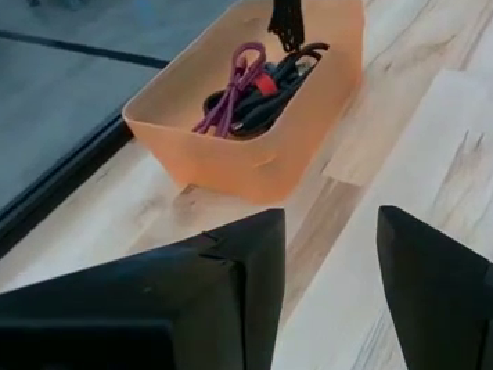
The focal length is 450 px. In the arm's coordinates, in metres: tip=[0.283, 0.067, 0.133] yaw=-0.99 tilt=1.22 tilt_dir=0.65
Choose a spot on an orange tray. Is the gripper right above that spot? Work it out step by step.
Orange tray: at (251, 168)
Spot straight below the gripper: below the image
Offset right in the image ≈ -0.056 m
Offset up in the image ≈ 0.147 m
Image right, in the arm's axes = (cos(yaw), sin(yaw)) = (cos(-0.99), sin(-0.99)) = (0.549, -0.836)
Image up, in the arm's axes = (-sin(yaw), cos(yaw)) = (0.836, 0.549)
Move = offset right × image right + offset up × image up = -0.056 × (0.549, -0.836) + 0.147 × (0.836, 0.549) = (0.092, 0.128) m
Target = tip + move = (0.283, 0.067) + (0.092, 0.128) = (0.375, 0.195) m
Distance to move = √(0.092² + 0.128²) = 0.158 m
Lined up (within 0.02 m)? 0.158 ≥ 0.02, so no
